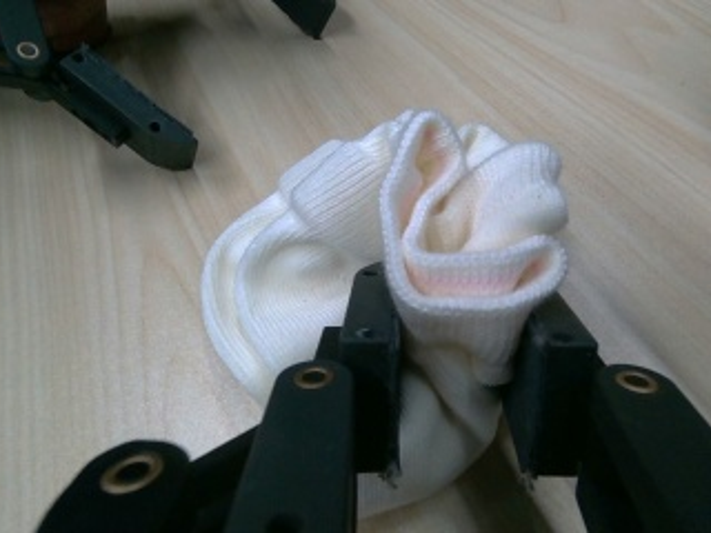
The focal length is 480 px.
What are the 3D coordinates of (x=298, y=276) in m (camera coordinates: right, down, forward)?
(-0.010, 0.002, 0.093)

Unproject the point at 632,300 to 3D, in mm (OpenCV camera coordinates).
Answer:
(65, 8, 108)

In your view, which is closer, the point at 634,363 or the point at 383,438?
the point at 383,438

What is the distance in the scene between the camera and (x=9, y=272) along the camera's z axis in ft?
0.54

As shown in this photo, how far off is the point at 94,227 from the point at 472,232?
0.14 metres

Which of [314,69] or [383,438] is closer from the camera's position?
[383,438]

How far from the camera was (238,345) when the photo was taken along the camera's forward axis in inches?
3.78

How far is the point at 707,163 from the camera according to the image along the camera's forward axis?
0.12m

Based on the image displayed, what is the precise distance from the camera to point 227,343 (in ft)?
0.32

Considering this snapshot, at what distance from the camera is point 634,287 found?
0.11m

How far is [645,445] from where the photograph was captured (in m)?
0.05

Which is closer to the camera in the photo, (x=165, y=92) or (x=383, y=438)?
(x=383, y=438)

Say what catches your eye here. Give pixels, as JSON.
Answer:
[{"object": "white knitted cloth", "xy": [374, 256]}]

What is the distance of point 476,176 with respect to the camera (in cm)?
8.2

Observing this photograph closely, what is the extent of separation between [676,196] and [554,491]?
0.09 metres

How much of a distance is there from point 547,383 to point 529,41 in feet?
0.48

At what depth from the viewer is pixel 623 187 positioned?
126 millimetres
